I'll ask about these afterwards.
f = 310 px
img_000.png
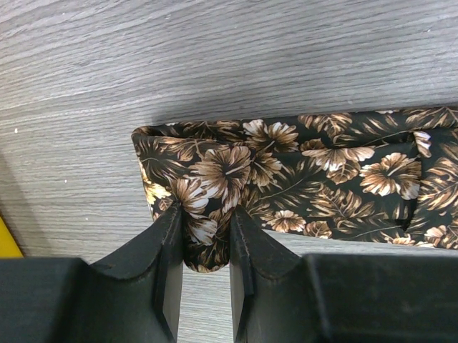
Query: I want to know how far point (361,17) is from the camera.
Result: approximately 11.9 centimeters
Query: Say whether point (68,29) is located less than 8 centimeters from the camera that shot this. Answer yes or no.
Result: no
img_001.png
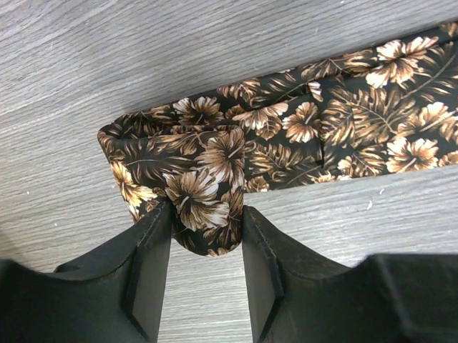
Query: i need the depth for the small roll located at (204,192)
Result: approximately 12.7 centimeters
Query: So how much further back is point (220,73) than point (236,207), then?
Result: approximately 2.2 centimeters
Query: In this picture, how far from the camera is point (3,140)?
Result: approximately 19.0 centimeters
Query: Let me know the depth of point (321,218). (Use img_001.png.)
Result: approximately 19.0 centimeters
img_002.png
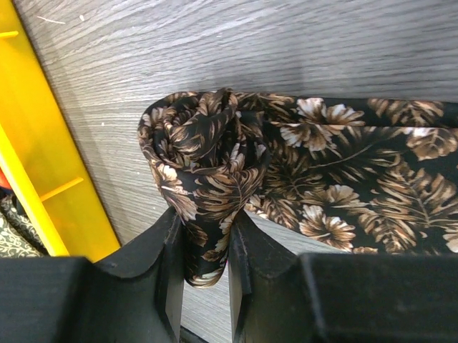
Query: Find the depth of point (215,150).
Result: approximately 11.0 centimeters
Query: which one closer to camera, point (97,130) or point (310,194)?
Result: point (310,194)
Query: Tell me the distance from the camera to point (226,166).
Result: approximately 10.4 centimeters
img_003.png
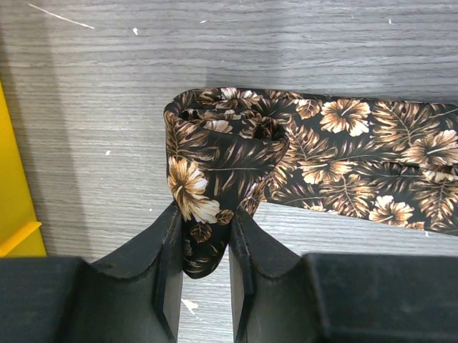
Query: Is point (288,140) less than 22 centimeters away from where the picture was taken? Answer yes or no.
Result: yes
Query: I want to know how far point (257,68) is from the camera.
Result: approximately 16.6 centimeters
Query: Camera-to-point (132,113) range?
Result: approximately 17.8 centimeters
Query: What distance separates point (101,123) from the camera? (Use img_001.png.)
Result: approximately 17.6 centimeters
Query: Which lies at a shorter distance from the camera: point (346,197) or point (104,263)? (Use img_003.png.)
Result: point (104,263)
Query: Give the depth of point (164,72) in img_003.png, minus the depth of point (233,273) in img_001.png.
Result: -5.2 centimeters
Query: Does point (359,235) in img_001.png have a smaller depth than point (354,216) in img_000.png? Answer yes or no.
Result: no
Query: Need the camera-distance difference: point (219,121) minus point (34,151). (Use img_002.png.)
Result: approximately -12.5 centimeters
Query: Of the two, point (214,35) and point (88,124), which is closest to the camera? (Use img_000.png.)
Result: point (214,35)
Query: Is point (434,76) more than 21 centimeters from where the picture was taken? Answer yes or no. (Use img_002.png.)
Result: no
